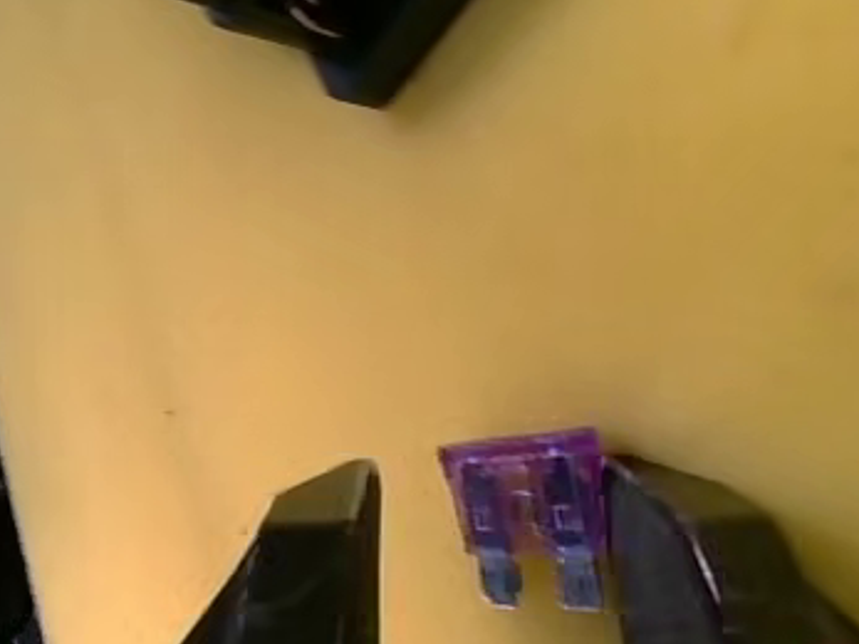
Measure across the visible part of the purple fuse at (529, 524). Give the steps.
Actual size ≈ 1.5 cm
Opposite edges: (463, 531), (604, 518)
Apparent size = sqrt((604 - 463)^2 + (531 - 518)^2) = 142 px
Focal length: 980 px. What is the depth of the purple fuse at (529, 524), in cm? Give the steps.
Distance = focal length * actual size / apparent size = 980 * 1.5 / 142 = 10.4 cm
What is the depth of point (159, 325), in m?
0.154
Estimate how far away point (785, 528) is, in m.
0.084
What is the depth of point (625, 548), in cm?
9.1
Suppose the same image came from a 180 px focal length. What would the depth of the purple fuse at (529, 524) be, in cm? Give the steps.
Distance = focal length * actual size / apparent size = 180 * 1.5 / 142 = 1.9 cm
